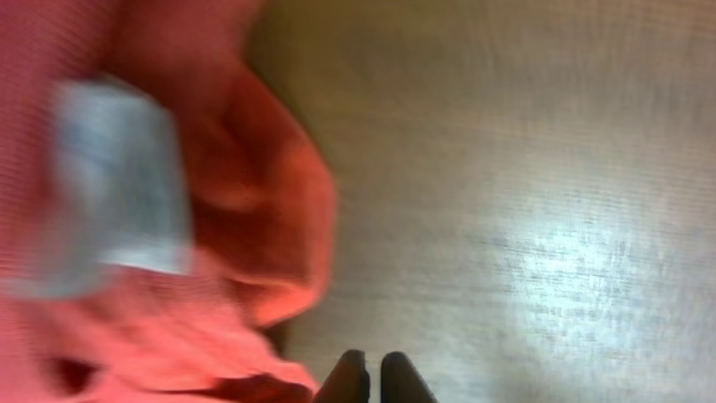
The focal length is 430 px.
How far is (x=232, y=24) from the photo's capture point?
133mm

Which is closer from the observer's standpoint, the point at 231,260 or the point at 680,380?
the point at 231,260

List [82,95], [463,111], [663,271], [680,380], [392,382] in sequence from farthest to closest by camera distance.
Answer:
[680,380], [663,271], [463,111], [82,95], [392,382]

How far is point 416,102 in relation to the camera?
14.6 centimetres

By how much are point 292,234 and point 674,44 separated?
14.4 cm

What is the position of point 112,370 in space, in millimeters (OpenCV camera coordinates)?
(-91, 62, 160)

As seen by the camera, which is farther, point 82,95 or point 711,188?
point 711,188

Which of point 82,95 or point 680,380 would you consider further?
point 680,380

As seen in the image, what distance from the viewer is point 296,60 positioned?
0.457 feet

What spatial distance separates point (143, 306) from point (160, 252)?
2.1 centimetres

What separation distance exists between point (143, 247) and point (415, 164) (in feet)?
0.308

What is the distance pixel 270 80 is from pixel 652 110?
0.436 feet

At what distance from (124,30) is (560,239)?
0.166m

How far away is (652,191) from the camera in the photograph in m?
0.161

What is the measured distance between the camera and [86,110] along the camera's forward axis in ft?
0.413

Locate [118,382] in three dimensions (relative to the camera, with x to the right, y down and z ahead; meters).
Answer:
(-0.091, 0.069, 0.164)

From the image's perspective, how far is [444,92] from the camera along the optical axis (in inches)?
5.70

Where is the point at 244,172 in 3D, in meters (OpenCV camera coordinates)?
(-0.037, -0.009, 0.143)

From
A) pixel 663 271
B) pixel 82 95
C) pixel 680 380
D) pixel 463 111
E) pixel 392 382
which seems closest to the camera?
pixel 392 382

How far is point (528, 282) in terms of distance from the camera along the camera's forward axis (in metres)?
0.174

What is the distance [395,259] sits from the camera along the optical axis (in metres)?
0.167

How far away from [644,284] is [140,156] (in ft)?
0.651

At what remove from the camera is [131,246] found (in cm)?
13.7
